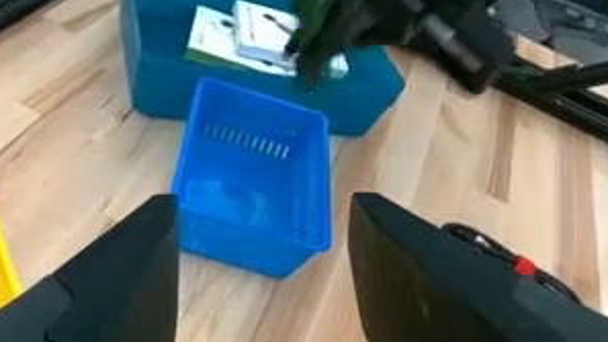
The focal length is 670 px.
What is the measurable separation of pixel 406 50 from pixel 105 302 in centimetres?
80.2

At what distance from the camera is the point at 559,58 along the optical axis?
0.965 m

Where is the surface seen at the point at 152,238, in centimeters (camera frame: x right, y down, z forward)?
(-2.0, 0.9, 8.6)

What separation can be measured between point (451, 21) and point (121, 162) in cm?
27.2

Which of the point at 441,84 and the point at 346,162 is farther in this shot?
the point at 441,84

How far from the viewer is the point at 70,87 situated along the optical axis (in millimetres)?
561

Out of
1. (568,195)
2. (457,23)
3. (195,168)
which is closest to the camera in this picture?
(457,23)

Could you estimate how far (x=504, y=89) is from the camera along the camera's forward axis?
853mm

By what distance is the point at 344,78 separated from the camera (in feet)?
2.293

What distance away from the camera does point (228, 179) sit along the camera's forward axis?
1.812 ft

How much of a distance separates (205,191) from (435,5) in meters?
0.228

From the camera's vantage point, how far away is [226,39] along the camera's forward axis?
661 mm

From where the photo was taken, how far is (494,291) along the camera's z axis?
0.076 metres

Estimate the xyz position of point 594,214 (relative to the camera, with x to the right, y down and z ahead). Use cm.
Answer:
(29.2, 4.1, 72.8)

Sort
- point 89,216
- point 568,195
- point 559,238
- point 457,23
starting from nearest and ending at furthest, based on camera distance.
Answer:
point 457,23
point 89,216
point 559,238
point 568,195

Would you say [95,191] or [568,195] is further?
[568,195]

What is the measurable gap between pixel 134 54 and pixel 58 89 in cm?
7.3

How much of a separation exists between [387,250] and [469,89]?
373 millimetres

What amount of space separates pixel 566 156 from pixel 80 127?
542mm

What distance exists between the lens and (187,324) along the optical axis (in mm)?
442

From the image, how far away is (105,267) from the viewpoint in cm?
7.6

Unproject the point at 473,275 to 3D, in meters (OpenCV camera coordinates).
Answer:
(0.019, 0.012, 0.080)

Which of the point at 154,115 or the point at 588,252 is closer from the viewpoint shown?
the point at 154,115
